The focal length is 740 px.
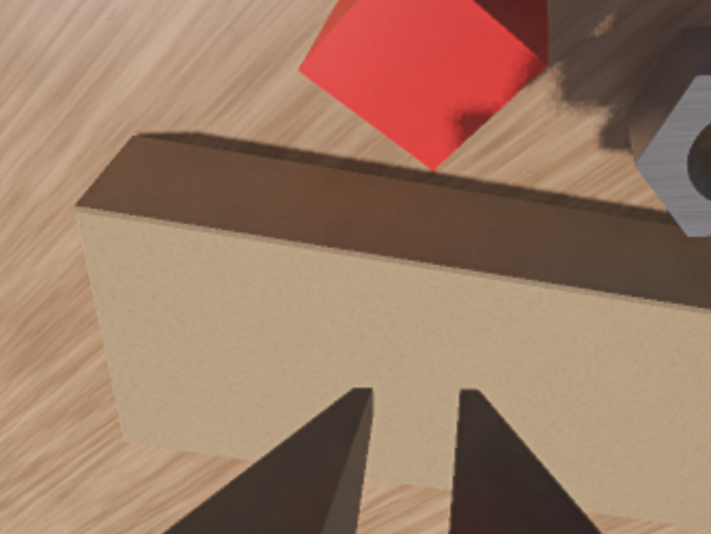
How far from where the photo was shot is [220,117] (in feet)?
0.580

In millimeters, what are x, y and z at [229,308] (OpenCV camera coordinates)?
(-27, 9, 177)

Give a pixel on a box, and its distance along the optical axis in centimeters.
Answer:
[524, 317], 16.2 centimeters

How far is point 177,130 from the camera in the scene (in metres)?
0.182

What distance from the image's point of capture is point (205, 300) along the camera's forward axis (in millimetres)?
177

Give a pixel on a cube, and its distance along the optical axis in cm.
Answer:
[429,52], 12.1 cm

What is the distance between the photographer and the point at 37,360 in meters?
0.254

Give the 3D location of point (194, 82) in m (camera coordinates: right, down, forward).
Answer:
(-0.035, -0.042, 0.172)

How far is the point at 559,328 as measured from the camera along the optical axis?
0.162m

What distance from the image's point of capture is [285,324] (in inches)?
6.99

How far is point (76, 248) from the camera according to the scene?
0.710 ft

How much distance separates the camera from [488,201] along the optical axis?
17.3 centimetres
